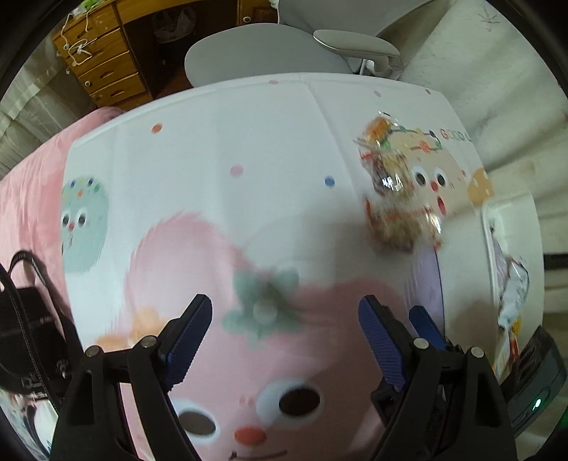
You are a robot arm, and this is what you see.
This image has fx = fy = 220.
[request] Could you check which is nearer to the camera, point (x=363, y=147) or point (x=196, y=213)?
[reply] Point (x=196, y=213)
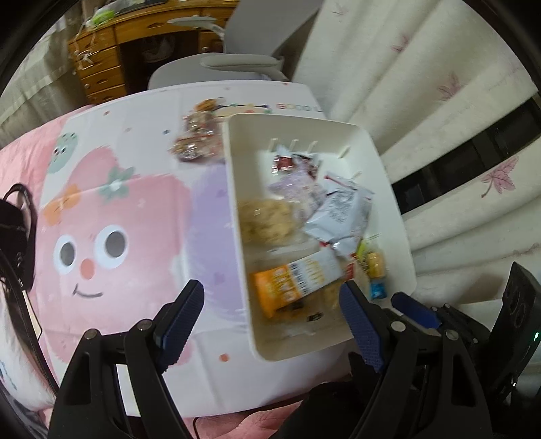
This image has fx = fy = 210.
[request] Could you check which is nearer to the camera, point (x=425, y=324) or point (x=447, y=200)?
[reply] Point (x=425, y=324)
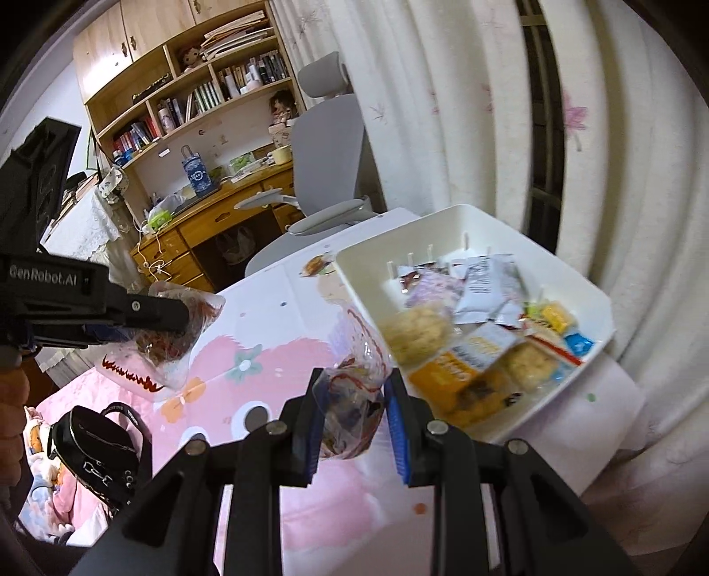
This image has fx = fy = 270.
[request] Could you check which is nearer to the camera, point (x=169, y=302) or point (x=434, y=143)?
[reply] Point (x=169, y=302)
